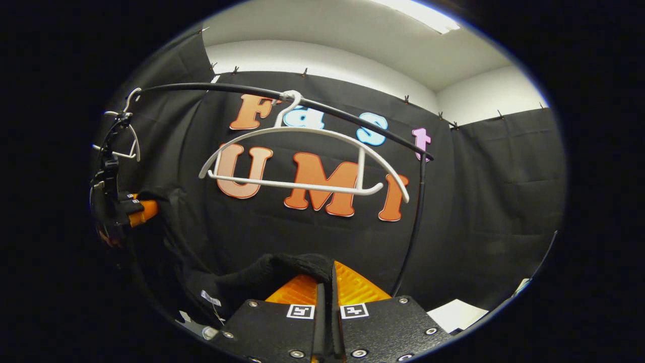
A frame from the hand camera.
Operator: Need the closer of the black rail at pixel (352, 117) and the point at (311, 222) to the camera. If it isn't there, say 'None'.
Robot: The black rail at pixel (352, 117)
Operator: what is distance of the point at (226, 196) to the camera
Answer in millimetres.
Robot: ~779 millimeters
